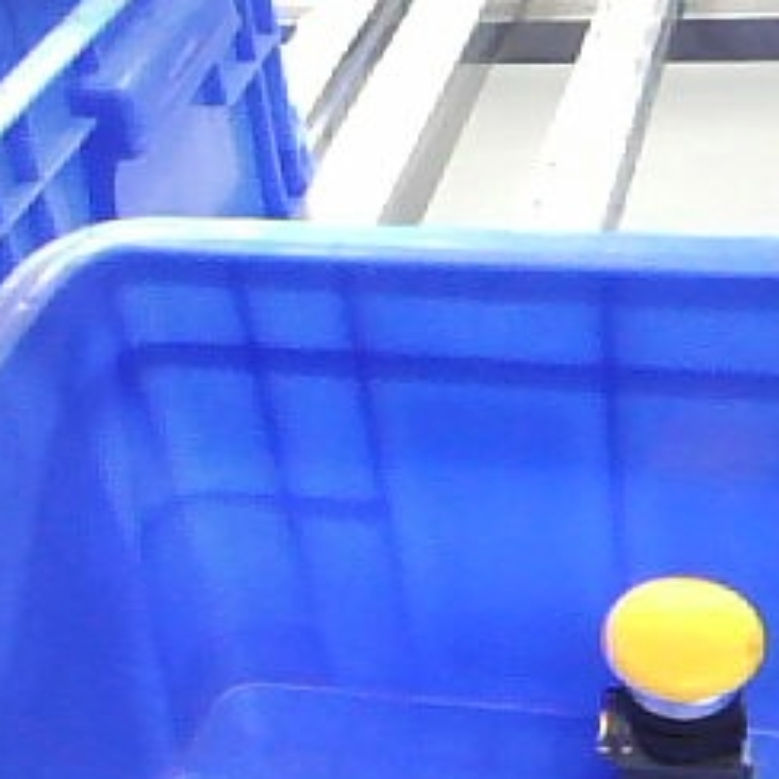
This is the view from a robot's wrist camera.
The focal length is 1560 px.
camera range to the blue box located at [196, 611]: 44 cm
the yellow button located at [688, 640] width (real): 4 cm
